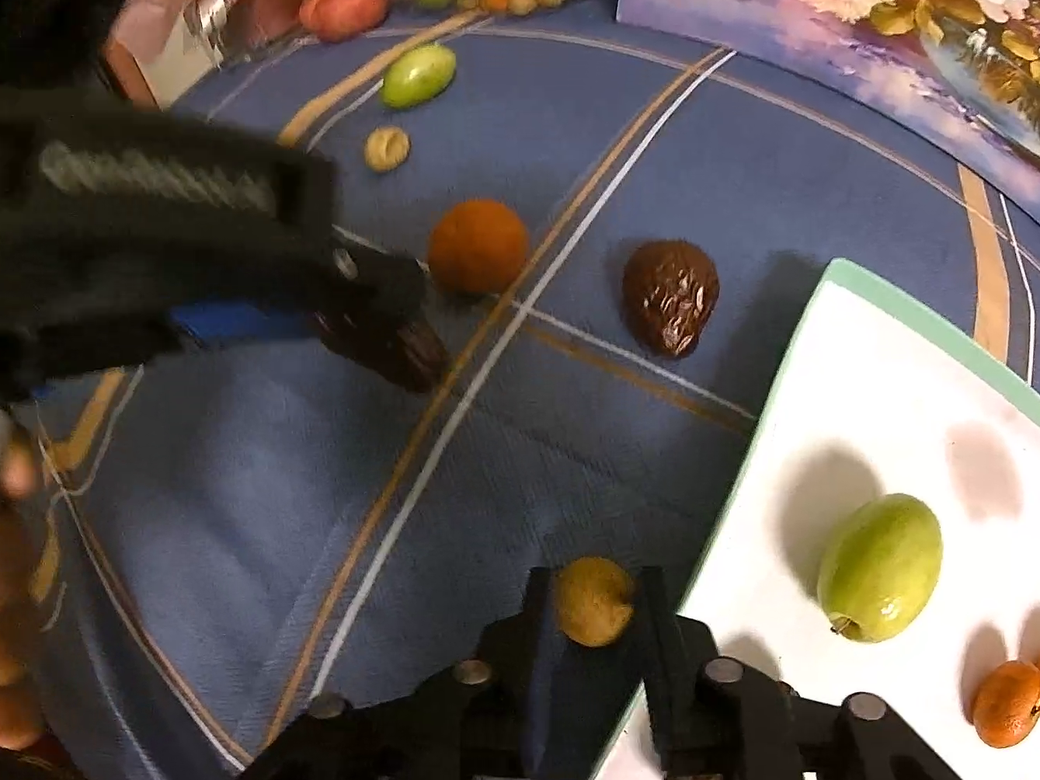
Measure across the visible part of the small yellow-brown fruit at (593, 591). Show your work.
Physical size: about 2.5 cm
Edges: (593, 556), (593, 648)
Size in the image = 648 - 556 = 92 px
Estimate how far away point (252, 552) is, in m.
0.144
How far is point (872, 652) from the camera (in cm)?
13.5
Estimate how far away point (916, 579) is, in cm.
10.9
